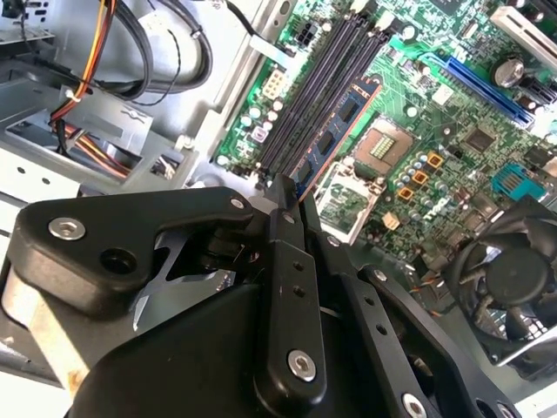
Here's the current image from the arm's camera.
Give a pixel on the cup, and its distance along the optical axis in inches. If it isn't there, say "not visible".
not visible
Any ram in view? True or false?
True
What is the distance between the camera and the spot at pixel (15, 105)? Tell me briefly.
Roughly 8.7 in from the viewpoint.
